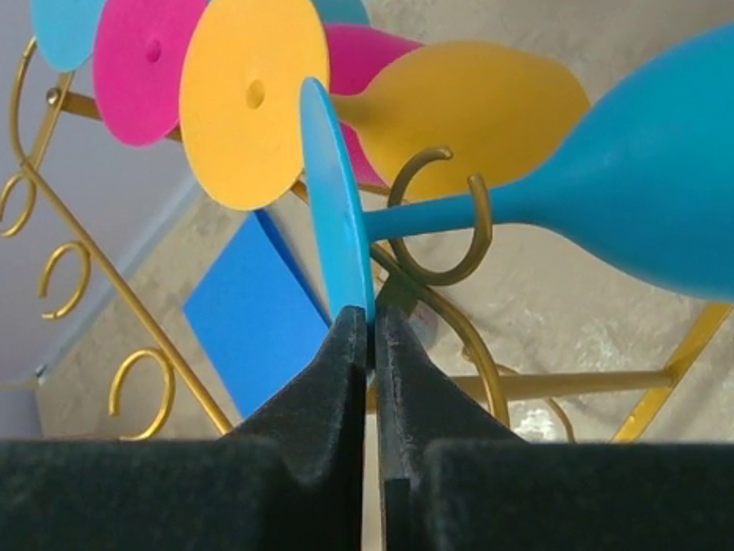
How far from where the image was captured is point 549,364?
50.4 cm

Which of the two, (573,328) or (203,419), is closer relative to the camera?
(573,328)

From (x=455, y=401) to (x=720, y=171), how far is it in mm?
100

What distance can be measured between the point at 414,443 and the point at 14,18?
1.982 ft

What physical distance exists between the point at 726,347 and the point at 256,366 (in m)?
0.447

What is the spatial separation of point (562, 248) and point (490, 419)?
0.438 metres

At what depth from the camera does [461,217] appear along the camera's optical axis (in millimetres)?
160

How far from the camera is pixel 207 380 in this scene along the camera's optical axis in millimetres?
776

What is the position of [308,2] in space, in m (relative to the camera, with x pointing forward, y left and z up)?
(0.196, 0.017, 0.080)

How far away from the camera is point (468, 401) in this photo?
0.092 metres

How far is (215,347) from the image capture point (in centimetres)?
75.1

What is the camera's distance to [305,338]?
0.667 meters

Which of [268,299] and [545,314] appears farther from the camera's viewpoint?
[268,299]

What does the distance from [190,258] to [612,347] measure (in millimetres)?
517

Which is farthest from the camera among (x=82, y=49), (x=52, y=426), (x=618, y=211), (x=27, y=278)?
(x=52, y=426)

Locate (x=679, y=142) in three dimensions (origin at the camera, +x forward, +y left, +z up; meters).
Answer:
(0.155, -0.073, 0.031)

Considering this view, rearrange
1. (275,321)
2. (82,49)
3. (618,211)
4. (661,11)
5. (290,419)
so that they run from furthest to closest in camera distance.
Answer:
(275,321) > (661,11) > (82,49) > (618,211) > (290,419)

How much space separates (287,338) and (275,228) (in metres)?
0.117

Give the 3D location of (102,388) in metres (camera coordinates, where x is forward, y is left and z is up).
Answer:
(0.934, 0.358, -0.153)

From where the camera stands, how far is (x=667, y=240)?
16.3 cm

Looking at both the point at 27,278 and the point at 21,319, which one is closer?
the point at 27,278

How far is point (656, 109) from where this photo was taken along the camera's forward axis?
0.161 metres

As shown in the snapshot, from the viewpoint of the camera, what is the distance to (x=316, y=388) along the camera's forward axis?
3.80 inches
